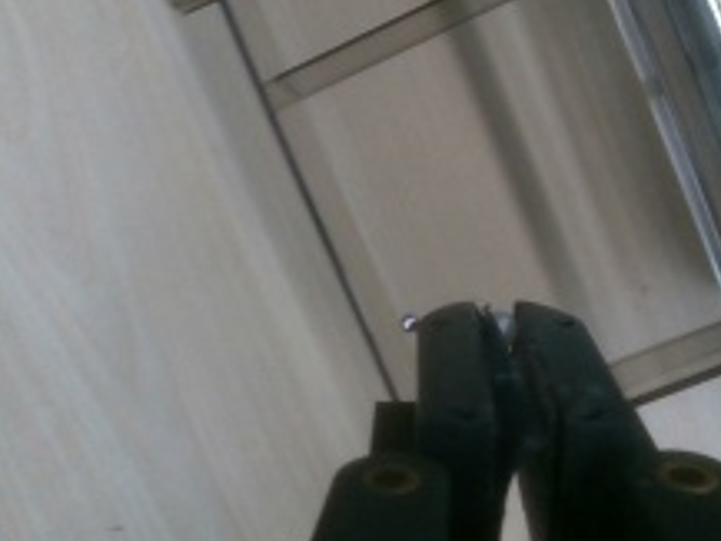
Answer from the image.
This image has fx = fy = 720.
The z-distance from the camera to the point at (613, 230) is 0.201 m.
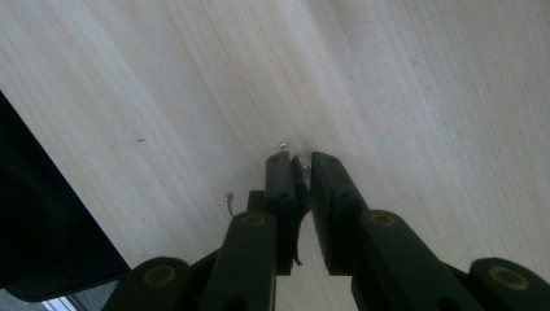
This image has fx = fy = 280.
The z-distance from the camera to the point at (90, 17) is 0.098 m.
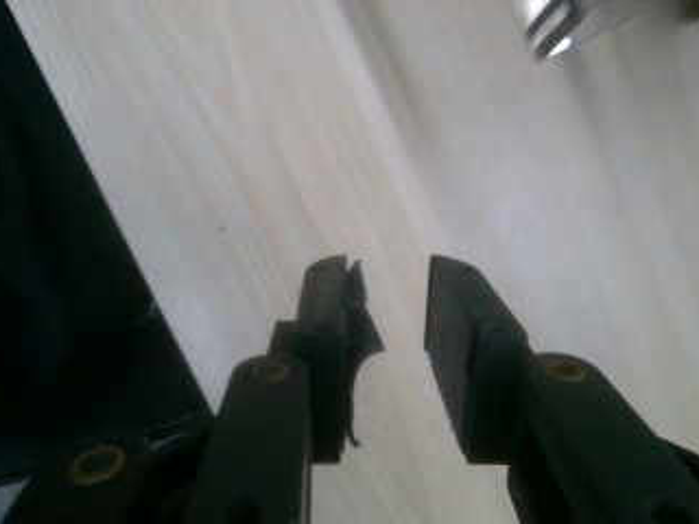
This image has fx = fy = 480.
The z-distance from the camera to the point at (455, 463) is 0.203 m.
